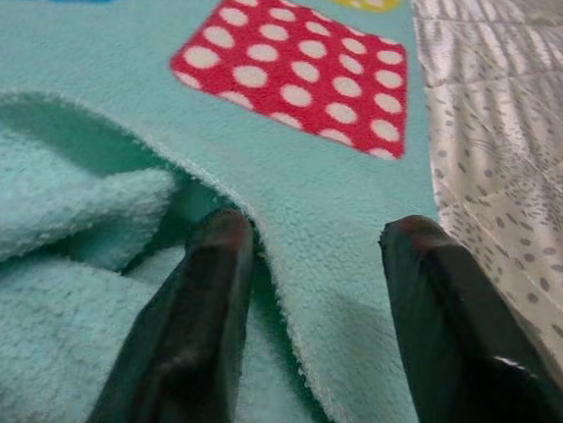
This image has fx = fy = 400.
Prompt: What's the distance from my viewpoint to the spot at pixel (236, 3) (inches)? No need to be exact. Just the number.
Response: 11

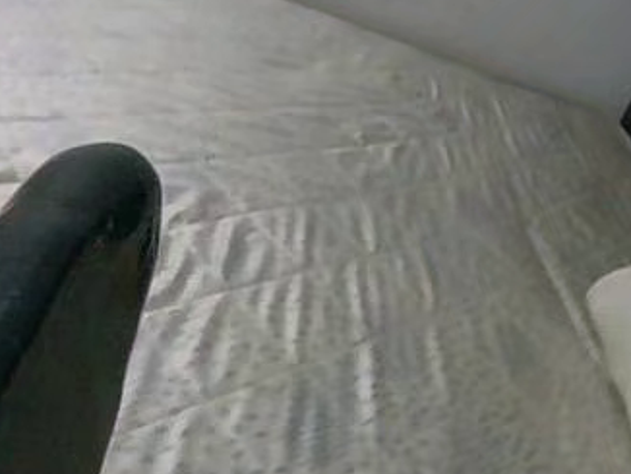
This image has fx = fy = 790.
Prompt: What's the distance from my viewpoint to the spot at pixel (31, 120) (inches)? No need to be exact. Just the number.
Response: 31

